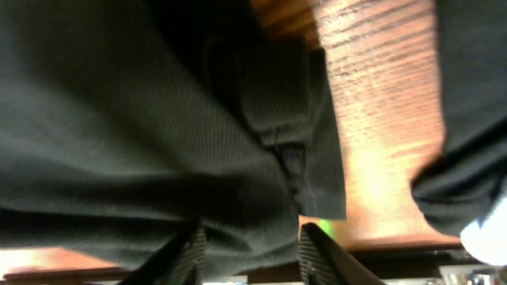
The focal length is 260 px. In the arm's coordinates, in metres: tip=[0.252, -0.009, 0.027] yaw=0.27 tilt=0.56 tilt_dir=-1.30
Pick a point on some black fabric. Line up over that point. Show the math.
Black fabric: at (456, 186)
Where the gripper would land: (250, 202)
Gap right in the picture ≈ 0.094 m
Gap up in the picture ≈ -0.010 m (measured in the arm's xy plane; from this camera angle, the point appears above the landing spot)
Picture right, in the arm's axes = (cos(yaw), sin(yaw)) = (cos(0.27), sin(0.27)) = (0.964, 0.267)
Picture up, in the arm's axes = (-sin(yaw), cos(yaw)) = (-0.267, 0.964)
Move = gap right * picture right + gap up * picture up = 0.094 * (0.964, 0.267) + (-0.010) * (-0.267, 0.964) = (0.093, 0.015) m
Goal = tip + move = (0.252, -0.009) + (0.093, 0.015) = (0.345, 0.006) m
Length of the move = sqrt(0.093^2 + 0.015^2) = 0.094 m
Lined up to begin with (within 0.02 m)? 0.094 >= 0.02, so no
